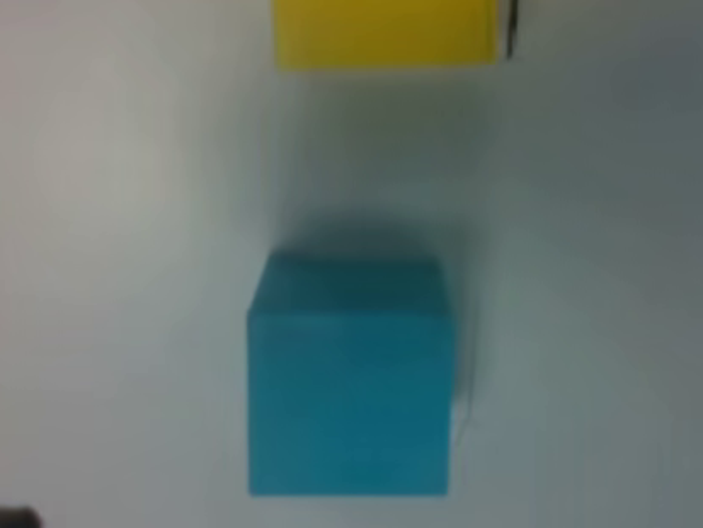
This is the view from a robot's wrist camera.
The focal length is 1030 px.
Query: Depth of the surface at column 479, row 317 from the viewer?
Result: 24.1 centimetres, roughly.
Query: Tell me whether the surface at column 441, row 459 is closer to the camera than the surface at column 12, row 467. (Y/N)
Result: Y
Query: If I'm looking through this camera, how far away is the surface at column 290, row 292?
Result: The surface at column 290, row 292 sits about 21.4 centimetres away.
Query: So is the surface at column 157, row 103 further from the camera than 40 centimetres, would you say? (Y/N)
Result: N
